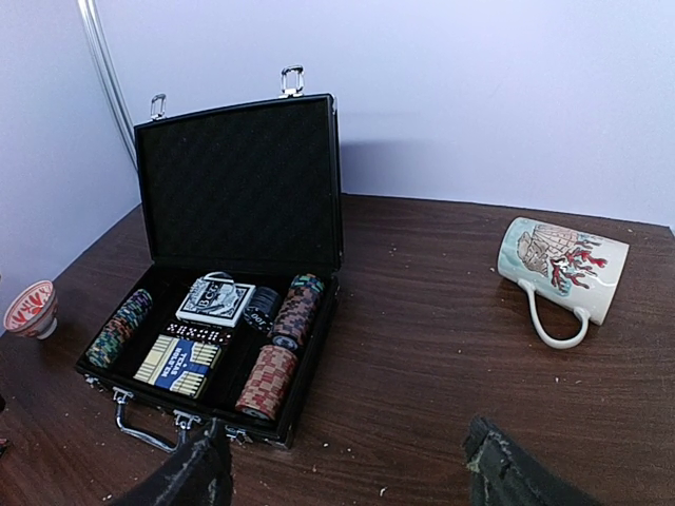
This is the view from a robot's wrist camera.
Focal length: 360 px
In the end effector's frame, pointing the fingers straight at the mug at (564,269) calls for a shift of 22.5 centimeters to the right and 5.8 centimeters down.
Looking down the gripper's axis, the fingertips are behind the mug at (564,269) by 22.2 centimeters.
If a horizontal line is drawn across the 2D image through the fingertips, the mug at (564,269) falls above it.
